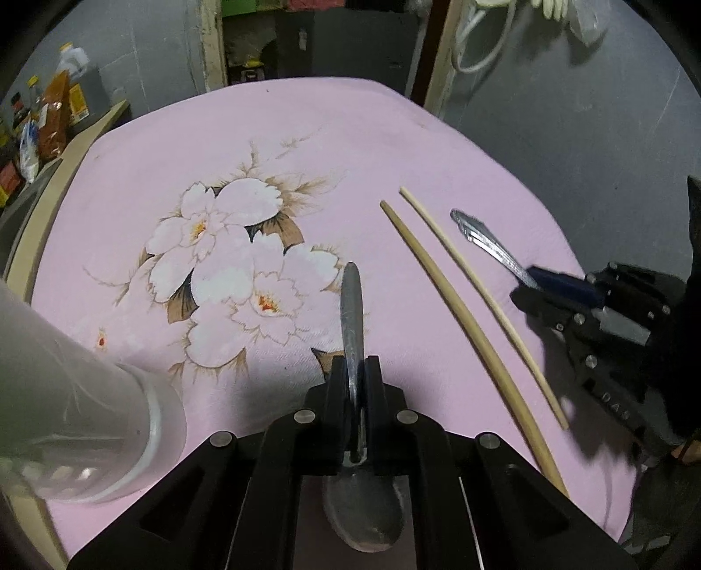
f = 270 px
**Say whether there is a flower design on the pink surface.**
Yes, the pink surface has a flower design on it.

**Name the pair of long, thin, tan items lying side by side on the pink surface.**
Wooden sticks, like chopsticks

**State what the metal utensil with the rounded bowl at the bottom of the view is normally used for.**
It is normally used for eating, stirring or scooping food.

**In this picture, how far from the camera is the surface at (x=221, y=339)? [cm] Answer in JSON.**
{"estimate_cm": 11.6}

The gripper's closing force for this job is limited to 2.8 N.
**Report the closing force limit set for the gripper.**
The gripper's closing force is limited to 2.8 N.

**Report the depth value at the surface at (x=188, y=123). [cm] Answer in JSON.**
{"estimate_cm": 21.4}

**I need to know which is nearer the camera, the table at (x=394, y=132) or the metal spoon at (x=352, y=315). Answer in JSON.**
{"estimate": "metal spoon"}

